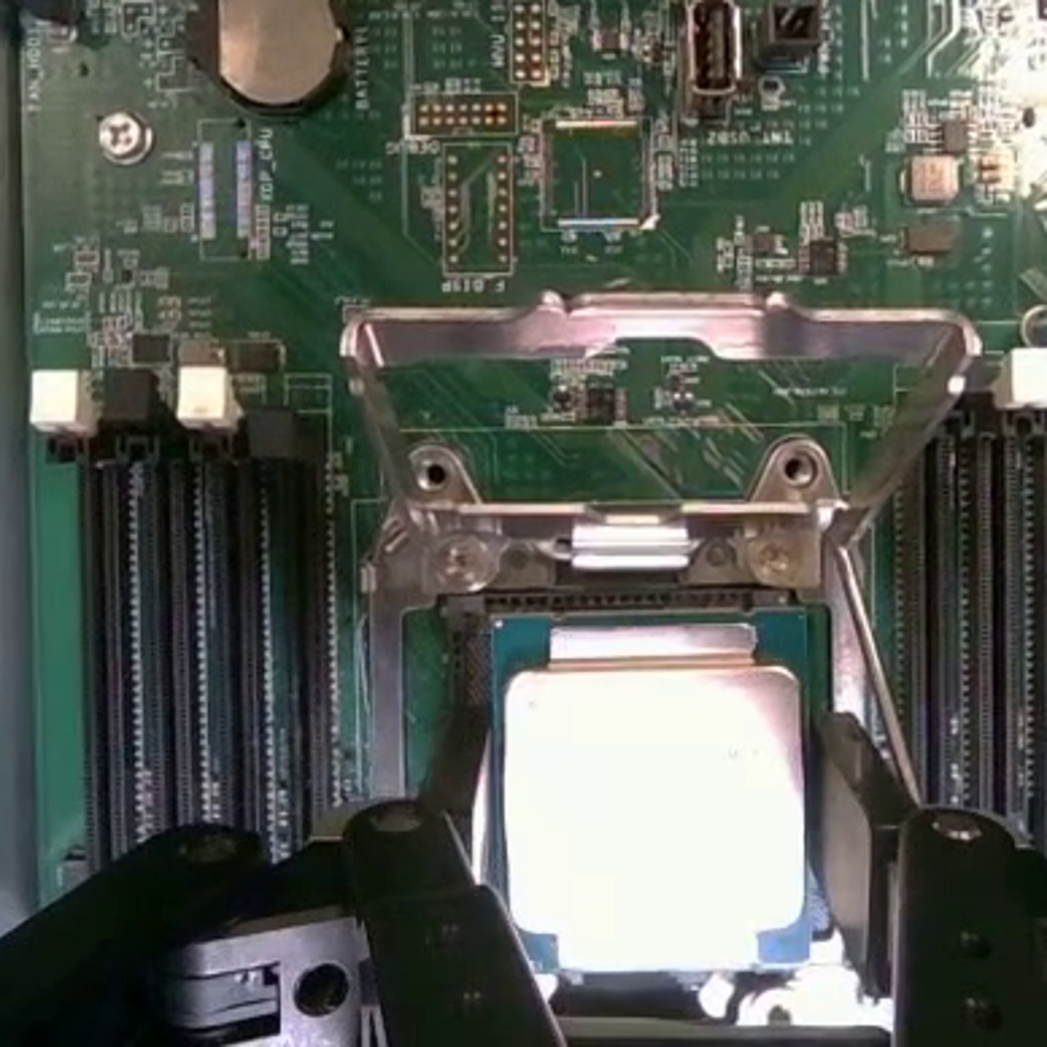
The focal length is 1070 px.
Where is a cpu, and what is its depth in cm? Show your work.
Position in the image: (651, 813)
Edge pixels: (655, 616), (655, 967)
Apparent size = 967 - 616 = 351 px
Real size: about 4.4 cm
Depth = focal length * real size / apparent size = 1070 * 4.4 / 351 = 13.4 cm
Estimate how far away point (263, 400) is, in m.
0.164
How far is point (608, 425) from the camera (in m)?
0.164
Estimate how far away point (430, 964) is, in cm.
7.9
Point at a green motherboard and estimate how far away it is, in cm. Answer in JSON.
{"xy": [924, 79], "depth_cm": 16.4}
